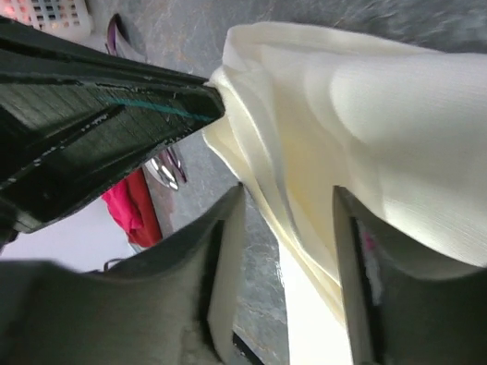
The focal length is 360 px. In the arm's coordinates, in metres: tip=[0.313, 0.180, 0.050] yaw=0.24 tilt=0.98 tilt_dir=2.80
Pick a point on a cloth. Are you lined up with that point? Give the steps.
Cloth: at (465, 148)
Where the gripper would land if lowered vertically: (289, 194)
Error right in the image ≈ 0.055 m
Error up in the image ≈ 0.031 m
Image right, in the arm's axes = (cos(yaw), sin(yaw)) = (cos(0.24), sin(0.24)) = (0.971, 0.238)
Image up, in the arm's axes = (-sin(yaw), cos(yaw)) = (-0.238, 0.971)
Move = error right × image right + error up × image up = 0.055 × (0.971, 0.238) + 0.031 × (-0.238, 0.971) = (0.046, 0.043) m
New position = tip + move = (0.313, 0.180) + (0.046, 0.043) = (0.359, 0.223) m
Distance to move = √(0.046² + 0.043²) = 0.063 m
Lined up (within 0.02 m)? 0.063 ≥ 0.02, so no
